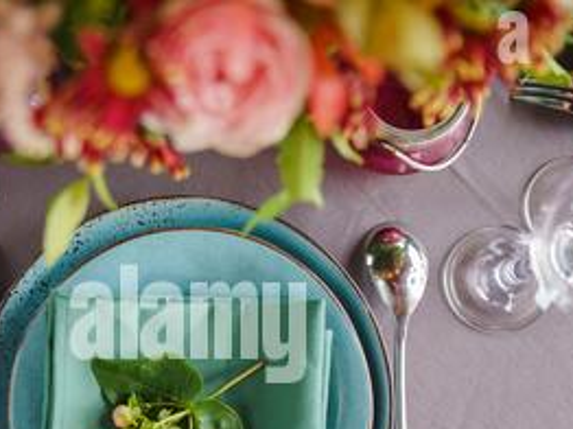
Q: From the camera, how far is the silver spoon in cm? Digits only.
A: 94.9
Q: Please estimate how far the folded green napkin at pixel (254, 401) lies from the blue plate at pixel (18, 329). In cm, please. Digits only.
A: 16.0
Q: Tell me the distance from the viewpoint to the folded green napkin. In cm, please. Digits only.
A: 91.1
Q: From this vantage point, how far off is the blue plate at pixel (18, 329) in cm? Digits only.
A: 93.0
